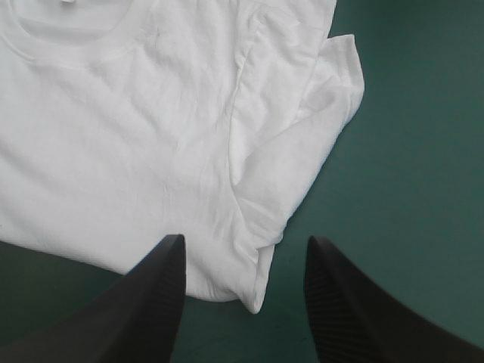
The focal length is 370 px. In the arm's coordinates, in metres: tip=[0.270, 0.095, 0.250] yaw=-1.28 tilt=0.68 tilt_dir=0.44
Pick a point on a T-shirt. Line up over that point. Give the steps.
T-shirt: at (150, 135)
Where the gripper would land: (267, 274)
Offset right in the image ≈ -0.098 m
Offset up in the image ≈ 0.112 m
Image right, in the arm's axes = (cos(yaw), sin(yaw)) = (cos(-1.28), sin(-1.28)) = (0.287, -0.958)
Image up, in the arm's axes = (-sin(yaw), cos(yaw)) = (0.958, 0.287)
Move = offset right × image right + offset up × image up = -0.098 × (0.287, -0.958) + 0.112 × (0.958, 0.287) = (0.079, 0.126) m
Target = tip + move = (0.270, 0.095) + (0.079, 0.126) = (0.349, 0.221) m
Length of the move = √(0.079² + 0.126²) = 0.149 m
Already lined up (within 0.02 m)? 0.149 ≥ 0.02, so no
